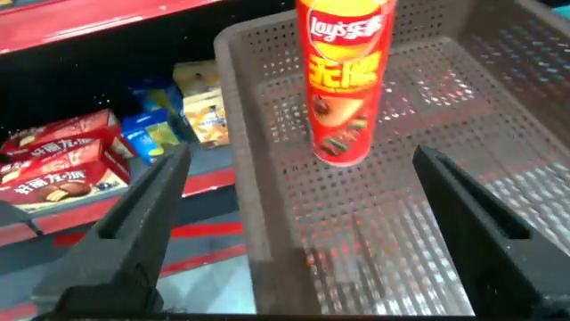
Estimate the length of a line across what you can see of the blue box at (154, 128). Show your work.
True span ≈ 10.6 cm
Edges: (132, 145), (171, 116)
Span in the image = sqrt((171 - 132)^2 + (145 - 116)^2) = 49 px
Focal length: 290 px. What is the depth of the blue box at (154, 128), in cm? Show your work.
Distance from the camera = focal length * true span / span in the image = 290 * 10.6 / 49 = 62.7 cm
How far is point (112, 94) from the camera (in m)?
0.717
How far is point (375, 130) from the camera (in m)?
0.344
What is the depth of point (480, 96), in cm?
35.4
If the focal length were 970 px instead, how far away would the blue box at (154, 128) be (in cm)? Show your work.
Distance from the camera = focal length * true span / span in the image = 970 * 10.6 / 49 = 209.8 cm
